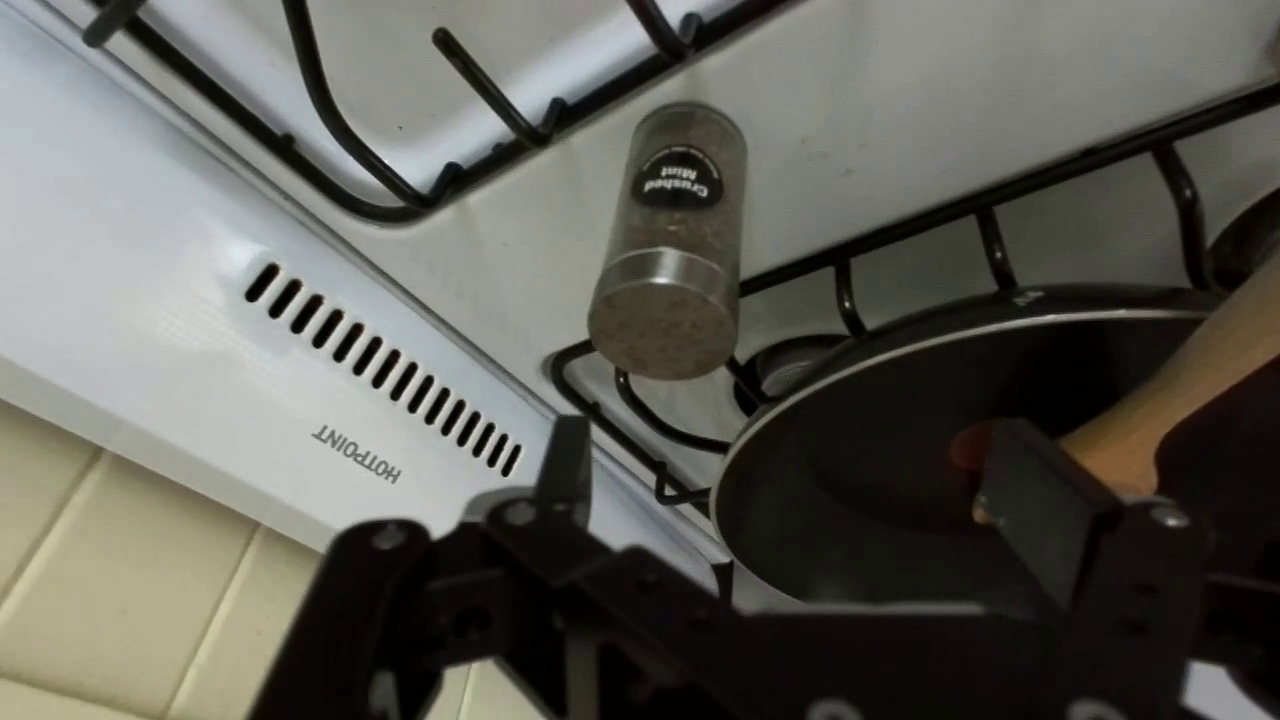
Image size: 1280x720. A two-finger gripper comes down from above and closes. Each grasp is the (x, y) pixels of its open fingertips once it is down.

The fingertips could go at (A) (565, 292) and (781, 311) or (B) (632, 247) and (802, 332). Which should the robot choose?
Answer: A

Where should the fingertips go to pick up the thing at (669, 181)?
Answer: [[571, 248], [775, 280]]

